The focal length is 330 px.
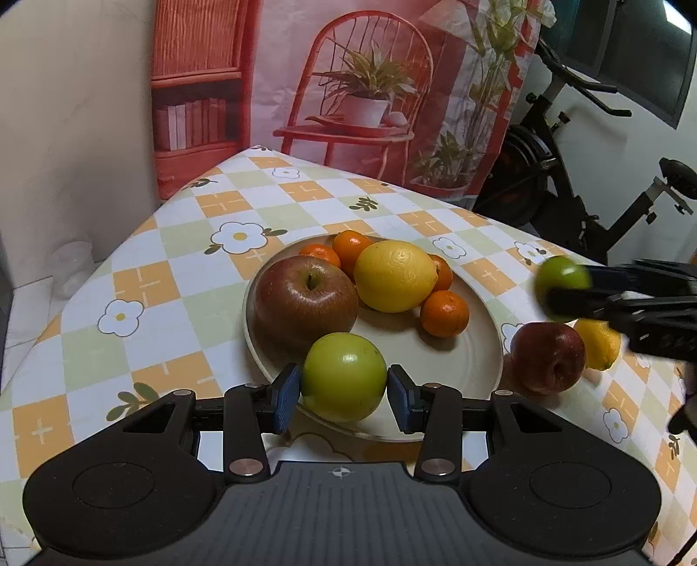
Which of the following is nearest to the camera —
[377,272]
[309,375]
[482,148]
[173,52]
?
[309,375]

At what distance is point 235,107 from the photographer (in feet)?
1.787

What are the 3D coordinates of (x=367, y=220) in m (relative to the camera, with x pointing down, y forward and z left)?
(-0.080, 0.350, -0.027)

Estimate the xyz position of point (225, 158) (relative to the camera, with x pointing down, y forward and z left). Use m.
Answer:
(-0.283, 0.611, 0.246)

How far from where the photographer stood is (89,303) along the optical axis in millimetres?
194

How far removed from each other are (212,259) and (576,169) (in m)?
1.500

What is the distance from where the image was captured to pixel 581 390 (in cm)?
23.1

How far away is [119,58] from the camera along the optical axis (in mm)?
501

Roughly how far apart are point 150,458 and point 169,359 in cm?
14.2

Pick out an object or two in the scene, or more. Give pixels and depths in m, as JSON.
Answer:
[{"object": "exercise bike", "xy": [563, 176], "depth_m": 0.964}, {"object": "red apple", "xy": [547, 357], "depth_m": 0.185}, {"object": "yellow-green apple", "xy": [344, 377], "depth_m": 0.127}, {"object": "beige plate", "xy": [471, 370], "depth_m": 0.210}, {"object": "yellow lemon", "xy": [394, 277], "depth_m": 0.213}, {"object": "large red-brown apple", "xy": [305, 298], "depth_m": 0.172}]

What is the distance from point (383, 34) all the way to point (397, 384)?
0.779m

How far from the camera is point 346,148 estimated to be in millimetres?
765

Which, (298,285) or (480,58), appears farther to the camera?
(480,58)

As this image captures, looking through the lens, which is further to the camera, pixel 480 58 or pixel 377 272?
pixel 480 58

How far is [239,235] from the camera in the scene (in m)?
0.286

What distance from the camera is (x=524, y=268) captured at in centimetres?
35.4

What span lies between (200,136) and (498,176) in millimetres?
1160

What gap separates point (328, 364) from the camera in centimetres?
13.0
